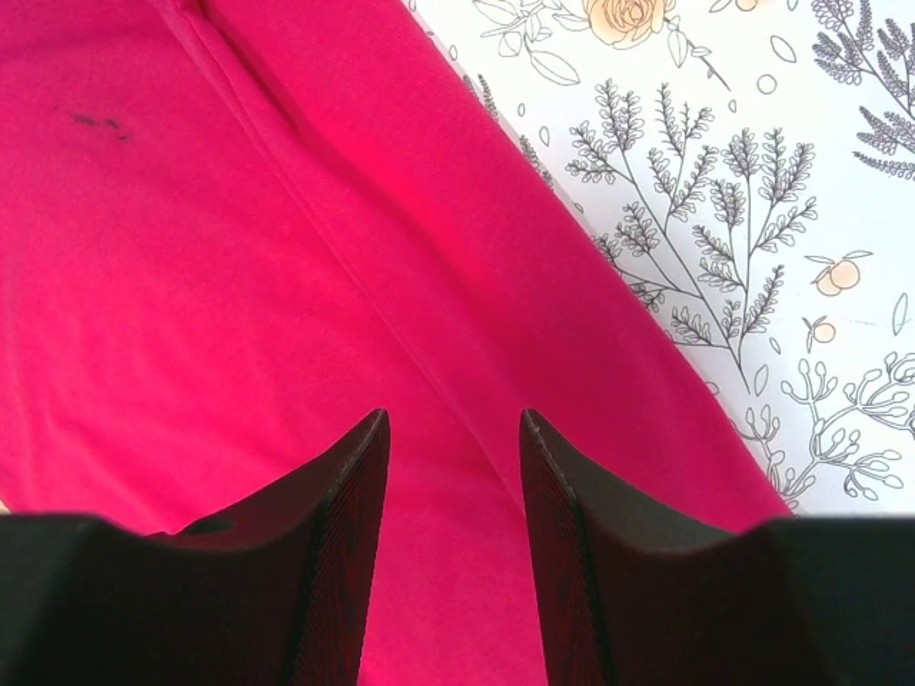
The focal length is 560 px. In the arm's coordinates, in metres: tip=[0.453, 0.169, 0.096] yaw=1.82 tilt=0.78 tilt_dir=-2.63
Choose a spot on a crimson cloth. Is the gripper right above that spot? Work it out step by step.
Crimson cloth: pixel (275, 232)
Spot straight below the gripper: (503, 375)
Gap right in the image ≈ -0.099 m
Gap up in the image ≈ 0.058 m
Image right, in the arm's axes = (cos(yaw), sin(yaw)) = (cos(1.82), sin(1.82)) = (-0.247, 0.969)
Image up, in the arm's axes = (-sin(yaw), cos(yaw)) = (-0.969, -0.247)
Move = gap right · image right + gap up · image up = -0.099 · (-0.247, 0.969) + 0.058 · (-0.969, -0.247) = (-0.032, -0.110) m
Goal = tip + move = (0.453, 0.169) + (-0.032, -0.110) = (0.421, 0.059) m
Length of the move = √((-0.032)² + (-0.110)²) = 0.115 m
Lined up (within 0.02 m)? 0.115 ≥ 0.02, so no
